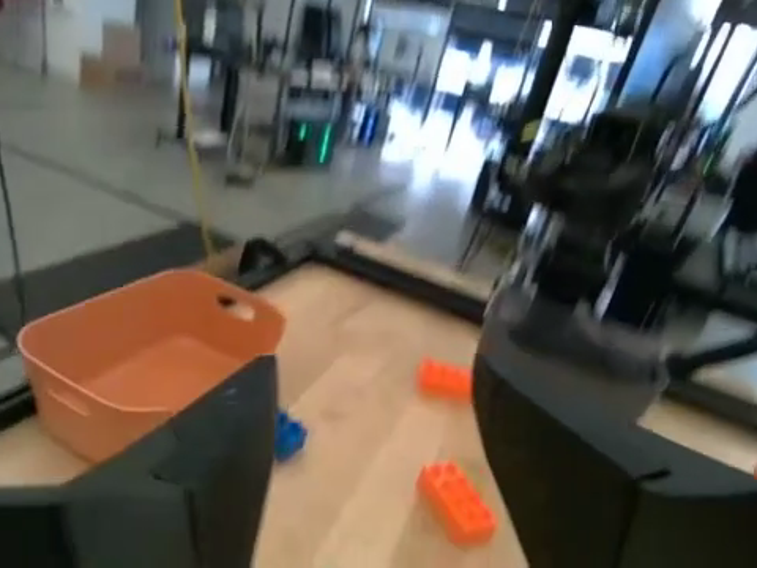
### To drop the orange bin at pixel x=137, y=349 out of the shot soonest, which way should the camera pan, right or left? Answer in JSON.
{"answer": "right"}

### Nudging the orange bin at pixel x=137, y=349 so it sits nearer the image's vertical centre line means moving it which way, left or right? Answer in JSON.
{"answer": "right"}

